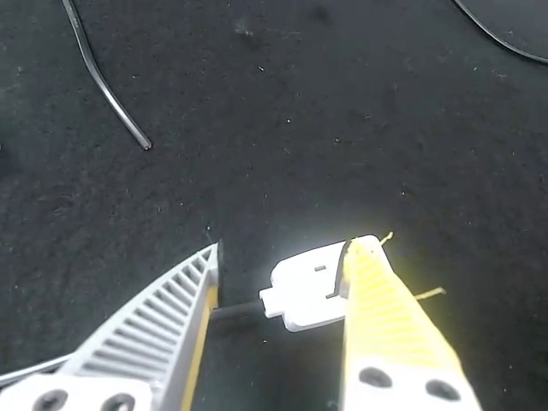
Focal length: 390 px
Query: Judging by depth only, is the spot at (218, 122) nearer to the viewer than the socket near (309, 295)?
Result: no
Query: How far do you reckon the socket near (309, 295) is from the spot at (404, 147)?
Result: approximately 109 mm
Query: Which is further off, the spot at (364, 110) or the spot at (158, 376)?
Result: the spot at (364, 110)
